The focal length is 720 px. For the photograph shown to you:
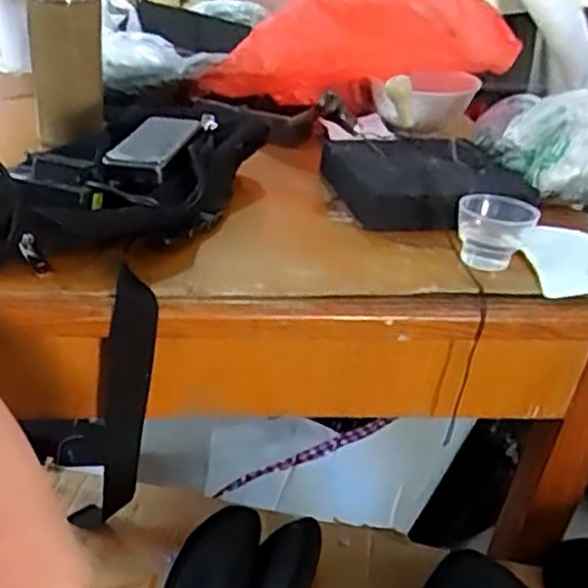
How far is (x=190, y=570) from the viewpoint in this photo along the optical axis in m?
0.560

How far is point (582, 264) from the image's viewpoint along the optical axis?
0.590m

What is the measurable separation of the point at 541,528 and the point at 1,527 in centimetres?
55.0

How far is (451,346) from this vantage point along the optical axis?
1.767 feet

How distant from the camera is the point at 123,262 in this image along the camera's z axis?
0.520 meters

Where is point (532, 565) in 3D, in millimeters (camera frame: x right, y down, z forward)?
(225, 261, 696)

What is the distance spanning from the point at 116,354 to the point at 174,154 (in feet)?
0.604

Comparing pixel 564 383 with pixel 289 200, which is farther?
pixel 289 200

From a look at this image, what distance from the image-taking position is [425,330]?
52.8 cm

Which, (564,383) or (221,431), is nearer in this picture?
(564,383)

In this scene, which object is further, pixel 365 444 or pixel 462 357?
pixel 365 444

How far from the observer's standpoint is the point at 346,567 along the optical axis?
639 millimetres

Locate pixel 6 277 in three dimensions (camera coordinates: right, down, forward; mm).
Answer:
(-202, -11, 483)

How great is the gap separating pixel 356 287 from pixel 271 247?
0.090m

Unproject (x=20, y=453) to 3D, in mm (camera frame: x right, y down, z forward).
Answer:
(-128, 75, 316)

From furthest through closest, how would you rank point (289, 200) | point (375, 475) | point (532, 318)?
point (375, 475) → point (289, 200) → point (532, 318)

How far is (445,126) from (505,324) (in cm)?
33.7

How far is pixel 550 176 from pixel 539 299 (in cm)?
17.1

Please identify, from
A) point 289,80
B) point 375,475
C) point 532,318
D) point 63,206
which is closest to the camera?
point 63,206

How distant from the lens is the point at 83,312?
1.563 feet

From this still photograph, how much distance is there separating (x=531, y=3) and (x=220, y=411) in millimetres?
842

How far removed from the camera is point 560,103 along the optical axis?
681 mm

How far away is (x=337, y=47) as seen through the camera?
0.803 m
